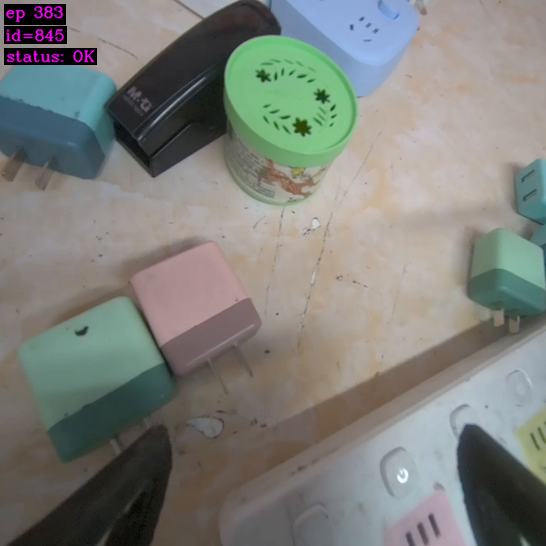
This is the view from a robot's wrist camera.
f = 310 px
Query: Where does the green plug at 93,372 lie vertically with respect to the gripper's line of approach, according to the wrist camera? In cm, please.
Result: 0.4 up
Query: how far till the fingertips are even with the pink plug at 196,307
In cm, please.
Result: 4.9
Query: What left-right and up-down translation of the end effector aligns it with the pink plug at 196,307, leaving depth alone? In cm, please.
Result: 4.8 left / 1.6 up
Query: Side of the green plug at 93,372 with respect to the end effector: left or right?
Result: left
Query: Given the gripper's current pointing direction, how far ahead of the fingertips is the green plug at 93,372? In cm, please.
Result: 2.6
